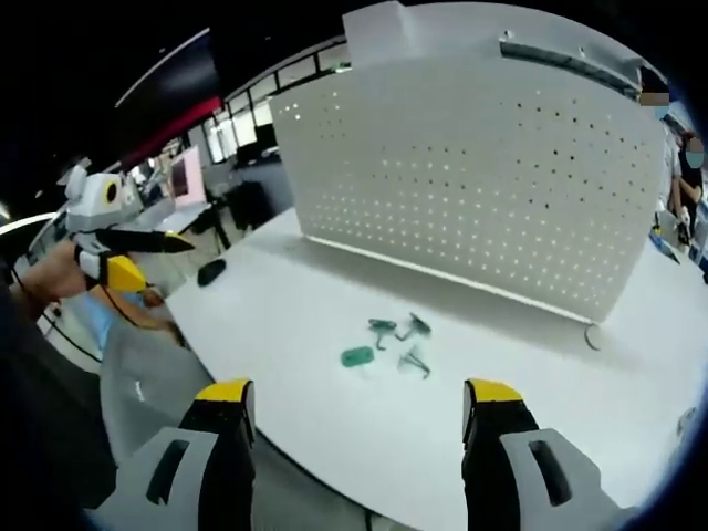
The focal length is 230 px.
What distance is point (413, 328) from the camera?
1.119 ft

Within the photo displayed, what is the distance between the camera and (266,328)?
1.251 feet

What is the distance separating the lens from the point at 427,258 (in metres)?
0.42

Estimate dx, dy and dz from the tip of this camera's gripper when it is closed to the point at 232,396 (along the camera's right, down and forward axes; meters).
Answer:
(-0.065, -0.002, -0.047)

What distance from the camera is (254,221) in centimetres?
259.2

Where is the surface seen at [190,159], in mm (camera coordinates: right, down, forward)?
(-631, -430, 638)

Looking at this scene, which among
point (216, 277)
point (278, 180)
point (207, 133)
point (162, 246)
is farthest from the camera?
point (207, 133)

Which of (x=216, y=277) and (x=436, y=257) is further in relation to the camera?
(x=216, y=277)

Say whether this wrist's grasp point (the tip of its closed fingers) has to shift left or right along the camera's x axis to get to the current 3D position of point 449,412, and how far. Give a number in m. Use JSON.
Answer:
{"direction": "right", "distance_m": 0.098}

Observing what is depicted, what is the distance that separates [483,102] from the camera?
20.4cm

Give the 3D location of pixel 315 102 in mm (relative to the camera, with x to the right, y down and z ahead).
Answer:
(-77, -311, 337)

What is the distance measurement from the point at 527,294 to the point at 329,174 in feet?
1.41

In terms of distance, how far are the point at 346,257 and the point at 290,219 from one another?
0.33 metres

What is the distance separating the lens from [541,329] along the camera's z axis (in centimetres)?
28.5

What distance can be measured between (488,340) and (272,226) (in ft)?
2.22

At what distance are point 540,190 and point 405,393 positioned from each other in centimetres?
32.0

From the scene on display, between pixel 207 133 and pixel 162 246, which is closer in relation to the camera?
pixel 162 246

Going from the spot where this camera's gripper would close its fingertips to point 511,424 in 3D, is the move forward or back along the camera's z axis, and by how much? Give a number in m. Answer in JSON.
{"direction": "back", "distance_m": 0.073}

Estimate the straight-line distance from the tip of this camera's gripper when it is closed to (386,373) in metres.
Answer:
0.18

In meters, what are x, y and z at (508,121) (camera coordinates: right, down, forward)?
(0.187, -0.191, 0.201)

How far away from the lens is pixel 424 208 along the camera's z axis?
0.36m

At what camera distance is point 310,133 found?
39.0cm

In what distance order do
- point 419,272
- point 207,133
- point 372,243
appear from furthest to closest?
point 207,133, point 372,243, point 419,272

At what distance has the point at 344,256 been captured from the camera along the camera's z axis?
51.6cm

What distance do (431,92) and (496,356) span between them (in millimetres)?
375

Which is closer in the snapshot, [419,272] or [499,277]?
[499,277]

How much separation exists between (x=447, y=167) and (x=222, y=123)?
19.292 feet
